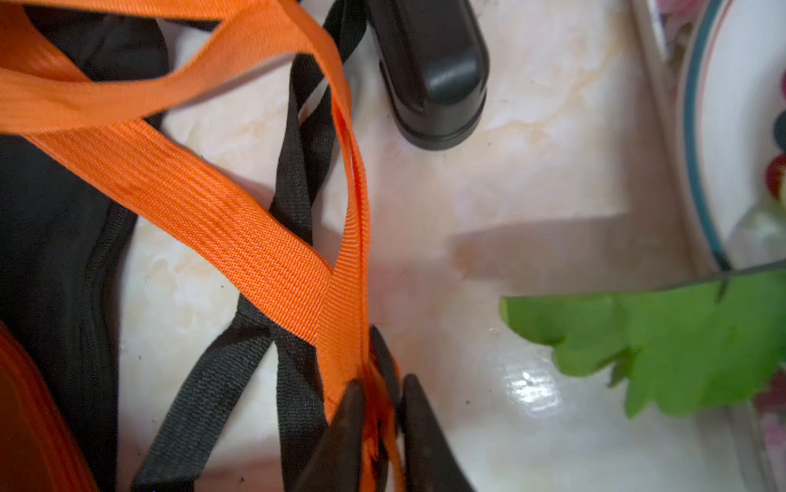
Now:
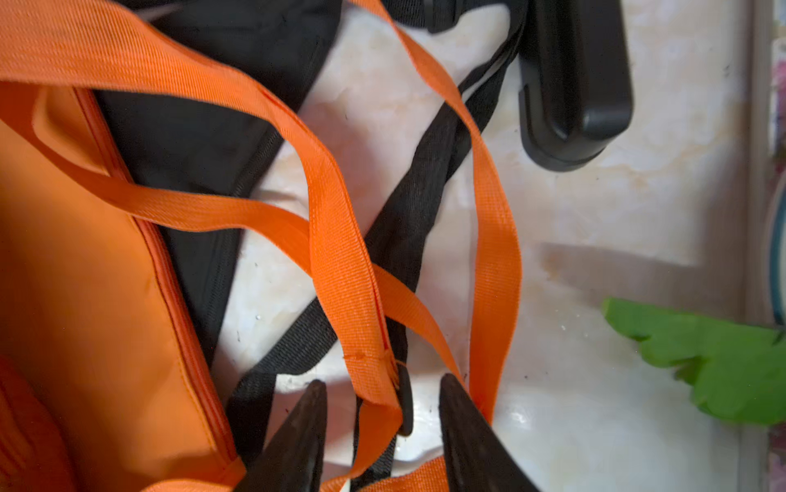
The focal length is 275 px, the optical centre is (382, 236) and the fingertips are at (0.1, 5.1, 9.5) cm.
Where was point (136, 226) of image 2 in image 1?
out of view
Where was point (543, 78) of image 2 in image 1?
[383, 48]
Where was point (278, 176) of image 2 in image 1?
[143, 245]
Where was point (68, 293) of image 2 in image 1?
out of view
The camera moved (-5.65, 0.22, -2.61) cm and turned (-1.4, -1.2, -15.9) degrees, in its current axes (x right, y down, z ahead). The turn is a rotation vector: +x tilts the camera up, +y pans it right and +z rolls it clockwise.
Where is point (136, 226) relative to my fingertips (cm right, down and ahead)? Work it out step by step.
Same point in image 1: out of view, so can't triangulate
Estimated depth ≈ 16.3 cm
Right of the camera = (x - centre x) · depth / focal length = (136 - 382) · 16.3 / 275 = -14.6 cm
Down from the camera = (y - centre y) · depth / focal length = (226 - 236) · 16.3 / 275 = -0.6 cm
Offset = (right, down, depth) - fingertips = (-14.6, -0.6, 16.3) - (0.1, 5.1, 9.5) = (-14.7, -5.7, 6.8) cm
Between the fingers? no
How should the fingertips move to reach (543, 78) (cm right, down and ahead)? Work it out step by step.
Same point in image 1: (383, 48)
Lens distortion: small
Corrected for the turn = (383, 48) rotated by (1.4, 1.2, 15.9) degrees = (442, 46)
Disparity in x = 442 - 543 = -101 px
Pixels from centre = 442 - 382 = 60 px
Depth = (focal length · move right - pixels from centre · move ahead) / disparity = (275 · (-5.65) - 60 · (-2.61)) / (-101) = (-1553.75 - (-156.6)) / (-101) = -1397.15 / (-101) = 13.8 cm
Right of the camera ≈ 8.1 cm
Down from the camera ≈ -7.4 cm
Offset = (right, down, depth) - fingertips = (8.1, -7.4, 13.8) - (0.1, 5.1, 9.5) = (8.0, -12.5, 4.3) cm
Between the fingers? no
